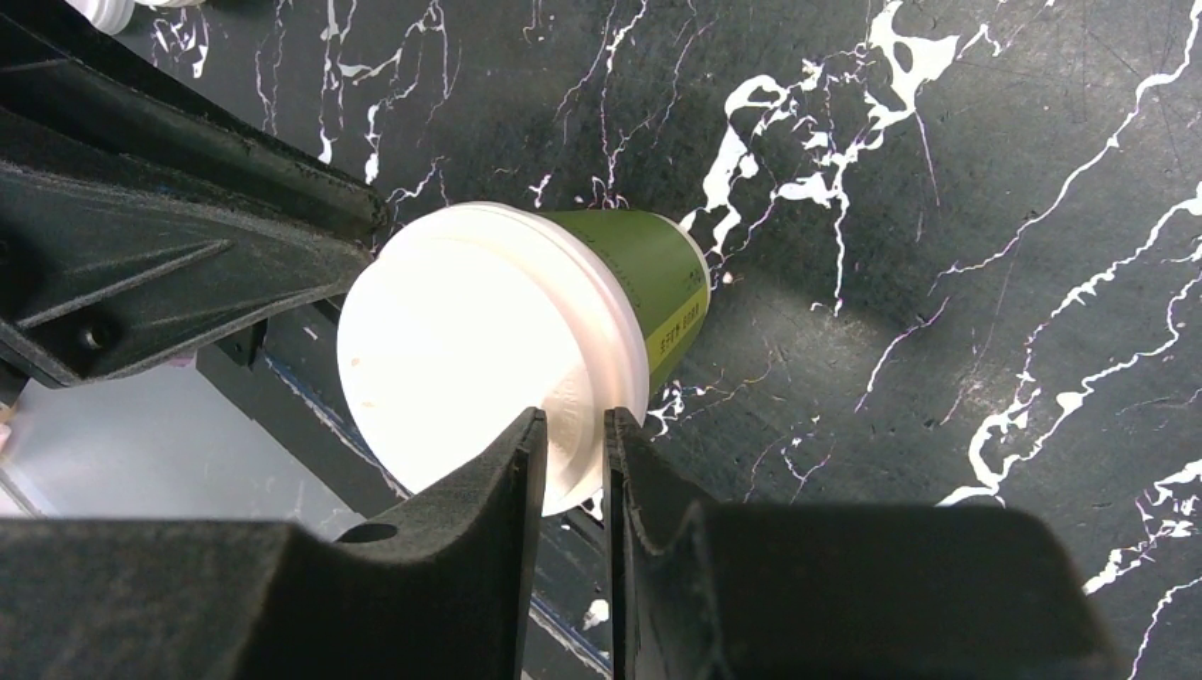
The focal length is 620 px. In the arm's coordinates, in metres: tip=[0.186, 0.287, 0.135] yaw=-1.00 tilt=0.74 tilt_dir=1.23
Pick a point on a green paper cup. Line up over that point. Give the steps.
Green paper cup: pixel (519, 310)
Going straight down, the gripper lands at: (569, 418)
Error right in the image: about -0.013 m
Error up in the image: about 0.025 m
Image right, in the arm's axes = (cos(yaw), sin(yaw)) = (cos(-1.00), sin(-1.00)) = (0.540, -0.841)
Image up, in the arm's axes = (-sin(yaw), cos(yaw)) = (0.841, 0.540)
Move = error right * image right + error up * image up = -0.013 * (0.540, -0.841) + 0.025 * (0.841, 0.540) = (0.014, 0.024) m
Goal = tip + move = (0.186, 0.287) + (0.014, 0.024) = (0.200, 0.311) m
Length of the move = sqrt(0.014^2 + 0.024^2) = 0.028 m
Lined up already (within 0.02 m)? 0.028 >= 0.02, so no
